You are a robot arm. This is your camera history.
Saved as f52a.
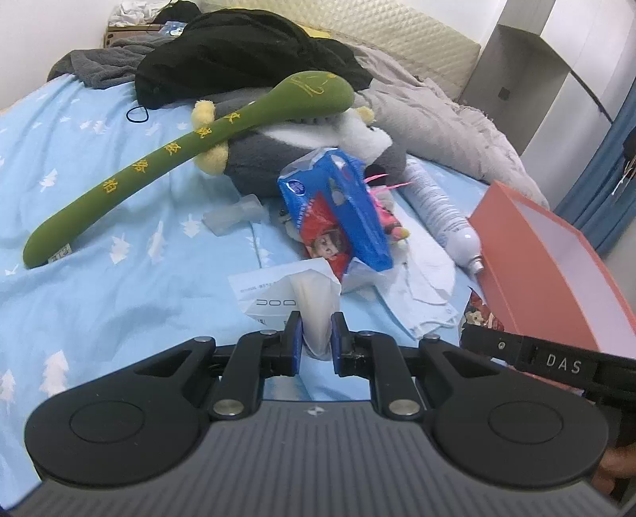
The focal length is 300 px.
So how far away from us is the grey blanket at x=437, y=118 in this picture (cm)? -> 64.1 cm
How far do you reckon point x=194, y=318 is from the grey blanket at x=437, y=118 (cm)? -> 68.8 cm
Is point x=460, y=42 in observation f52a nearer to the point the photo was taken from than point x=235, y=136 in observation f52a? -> no
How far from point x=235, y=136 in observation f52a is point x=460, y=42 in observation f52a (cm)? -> 197.4 cm
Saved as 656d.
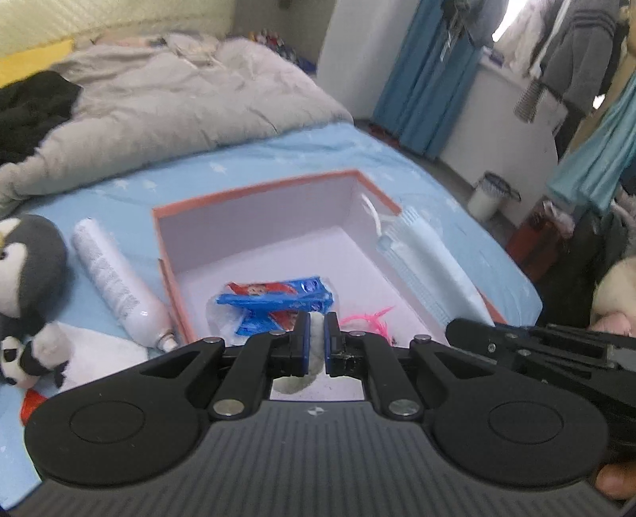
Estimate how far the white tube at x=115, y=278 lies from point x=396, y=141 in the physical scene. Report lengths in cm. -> 229.0 cm
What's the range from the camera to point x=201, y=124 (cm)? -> 51.6 cm
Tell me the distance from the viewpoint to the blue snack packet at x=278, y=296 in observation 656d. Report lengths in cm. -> 32.6 cm
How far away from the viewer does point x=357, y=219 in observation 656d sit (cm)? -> 47.3 cm
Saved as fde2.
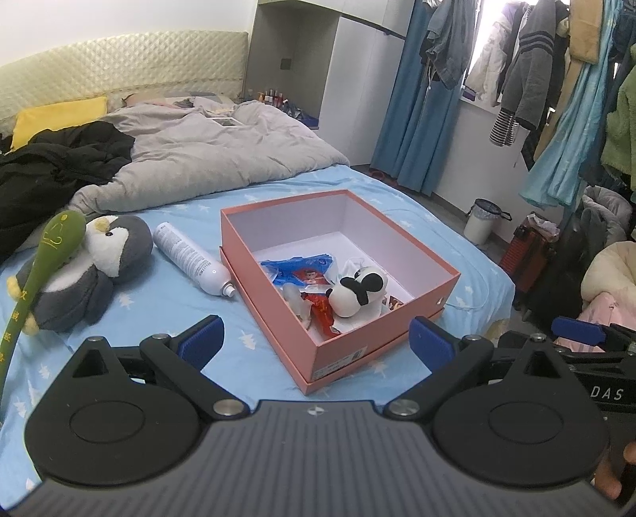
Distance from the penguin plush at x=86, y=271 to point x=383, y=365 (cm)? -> 51.7 cm
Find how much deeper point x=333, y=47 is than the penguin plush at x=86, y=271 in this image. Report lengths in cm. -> 125.7 cm
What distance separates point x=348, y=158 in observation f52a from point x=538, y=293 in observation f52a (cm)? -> 27.2 cm
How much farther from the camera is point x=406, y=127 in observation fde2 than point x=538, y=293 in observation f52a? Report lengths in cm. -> 200.4 cm
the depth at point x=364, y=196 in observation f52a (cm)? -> 28.8 cm
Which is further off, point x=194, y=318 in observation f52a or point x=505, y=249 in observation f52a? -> point x=505, y=249 in observation f52a
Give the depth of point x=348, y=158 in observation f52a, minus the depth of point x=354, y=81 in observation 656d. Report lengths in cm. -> -154.5 cm
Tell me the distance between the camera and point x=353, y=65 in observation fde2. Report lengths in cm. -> 182.6 cm
